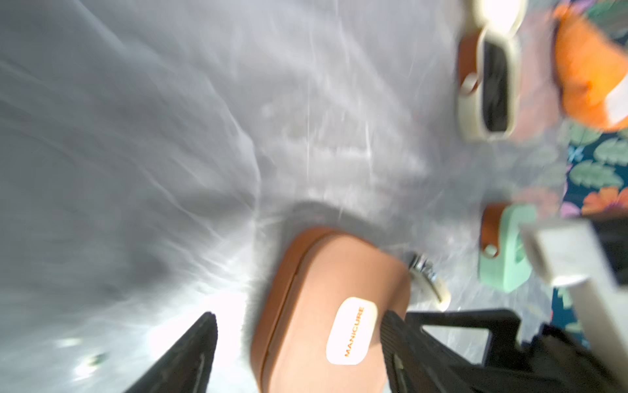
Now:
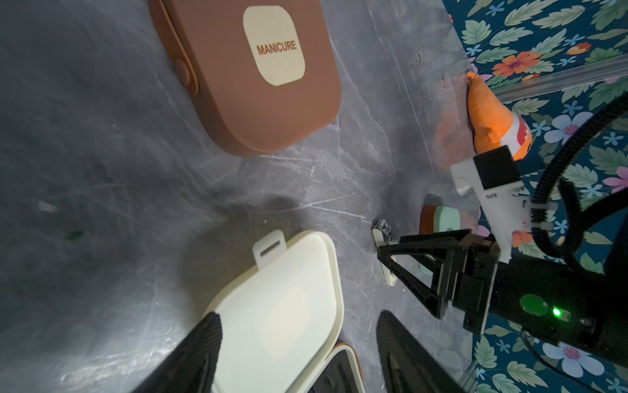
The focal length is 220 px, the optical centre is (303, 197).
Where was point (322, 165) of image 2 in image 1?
[349, 203]
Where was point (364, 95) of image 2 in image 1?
[399, 99]
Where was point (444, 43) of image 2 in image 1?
out of view
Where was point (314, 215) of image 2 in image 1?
hidden
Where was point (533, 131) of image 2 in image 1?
out of view
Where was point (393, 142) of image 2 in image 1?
[441, 143]
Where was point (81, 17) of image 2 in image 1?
[57, 142]
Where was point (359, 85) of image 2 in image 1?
[392, 89]
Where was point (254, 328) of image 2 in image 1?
out of view
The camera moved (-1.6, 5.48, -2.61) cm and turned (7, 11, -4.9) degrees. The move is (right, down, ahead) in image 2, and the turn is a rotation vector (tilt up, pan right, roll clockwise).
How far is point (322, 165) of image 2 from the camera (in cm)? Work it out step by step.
Match in image 1: (349, 203)
Lens distortion: small
Corrected for the turn = (349, 203) rotated by (-7, -11, 4.9) degrees = (305, 232)
Parallax in y = 232 - 165 = 67 px
Pixels from centre = 232 - 197 = 35 px
Depth = (focal length * move down - pixels from centre * move ahead) / parallax = (220 * 5.48 - 35 * (-2.61)) / 67 = (1205.6 - (-91.35)) / 67 = 1296.95 / 67 = 19.4 cm
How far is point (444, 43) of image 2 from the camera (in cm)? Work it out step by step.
Match in image 1: out of view, so can't triangulate
Depth by eye: about 41.4 cm
